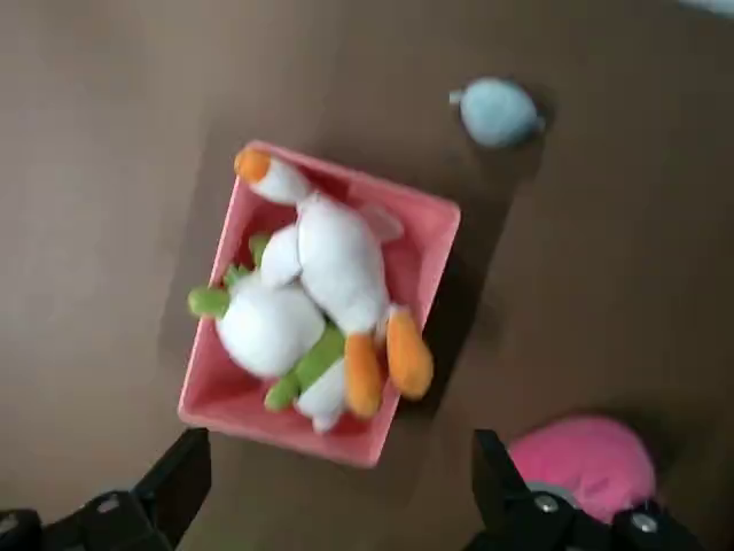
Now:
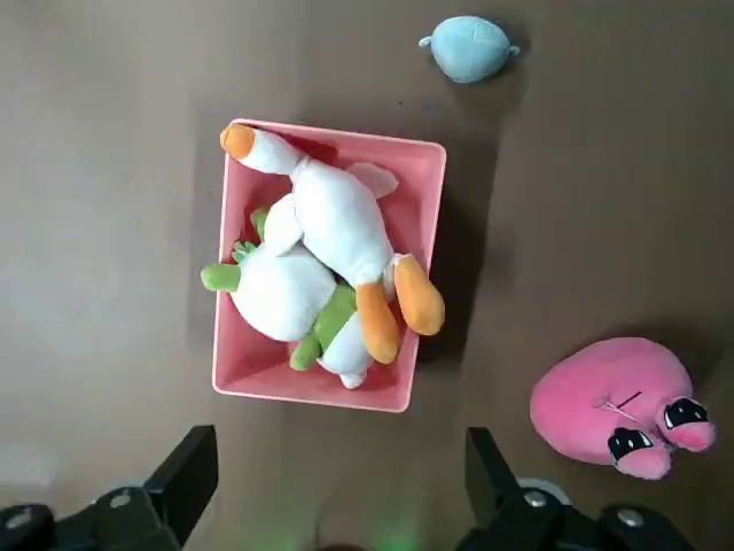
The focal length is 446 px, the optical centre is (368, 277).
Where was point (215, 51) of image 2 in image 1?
[240, 65]
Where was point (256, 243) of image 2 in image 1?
[249, 269]
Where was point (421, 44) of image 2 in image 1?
[451, 101]
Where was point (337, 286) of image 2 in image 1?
[326, 328]
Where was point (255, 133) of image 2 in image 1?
[270, 162]
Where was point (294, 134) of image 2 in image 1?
[309, 168]
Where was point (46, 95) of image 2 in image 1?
[52, 76]
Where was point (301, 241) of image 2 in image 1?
[297, 278]
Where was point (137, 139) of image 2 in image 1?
[142, 138]
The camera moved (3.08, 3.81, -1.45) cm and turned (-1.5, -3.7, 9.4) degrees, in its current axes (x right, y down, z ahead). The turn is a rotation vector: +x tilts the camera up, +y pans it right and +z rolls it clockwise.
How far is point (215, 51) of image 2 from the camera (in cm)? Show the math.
Match in image 1: (240, 65)
Lens distortion: small
With the camera's turn undone = (240, 65) rotated by (1.5, 3.7, -9.4) degrees = (236, 76)
Parallax in y = 76 − 51 = 25 px
Pixels from centre = 76 − 277 = -201 px
Depth = (focal length × move down − pixels from centre × move ahead) ÷ parallax = (446 × 3.81 − (-201) × (-1.45)) ÷ 25 = (1699.26 − 291.45) ÷ 25 = 1407.81 ÷ 25 = 56.3 cm
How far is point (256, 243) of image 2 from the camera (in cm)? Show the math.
Match in image 1: (249, 269)
Lens distortion: small
With the camera's turn undone = (249, 269) rotated by (1.5, 3.7, -9.4) degrees = (279, 274)
Parallax in y = 274 − 243 = 31 px
Pixels from centre = 274 − 277 = -3 px
Depth = (focal length × move down − pixels from centre × move ahead) ÷ parallax = (446 × 3.81 − (-3) × (-1.45)) ÷ 31 = (1699.26 − 4.35) ÷ 31 = 1694.91 ÷ 31 = 54.7 cm
